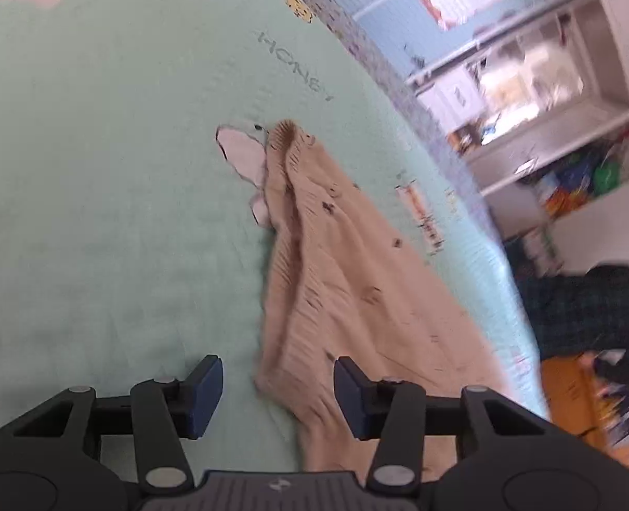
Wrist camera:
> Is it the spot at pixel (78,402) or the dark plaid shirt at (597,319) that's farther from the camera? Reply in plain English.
Of the spot at pixel (78,402) and the dark plaid shirt at (597,319), the one sitting further away is the dark plaid shirt at (597,319).
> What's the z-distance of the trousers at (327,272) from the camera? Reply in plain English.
In this image, the depth of the trousers at (327,272) is roughly 20.9 cm.
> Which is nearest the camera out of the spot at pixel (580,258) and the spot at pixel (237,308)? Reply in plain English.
Checking the spot at pixel (580,258) against the spot at pixel (237,308), the one with less depth is the spot at pixel (237,308).
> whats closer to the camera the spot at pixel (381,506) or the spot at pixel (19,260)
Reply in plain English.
Out of the spot at pixel (381,506) and the spot at pixel (19,260), closest to the camera is the spot at pixel (381,506).
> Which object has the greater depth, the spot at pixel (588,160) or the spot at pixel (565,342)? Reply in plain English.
Depth comparison of the spot at pixel (588,160) and the spot at pixel (565,342): the farther is the spot at pixel (588,160).
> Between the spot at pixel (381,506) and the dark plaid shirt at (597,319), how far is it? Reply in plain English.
The 3D distance between the dark plaid shirt at (597,319) and the spot at pixel (381,506) comes to 172.3 cm.
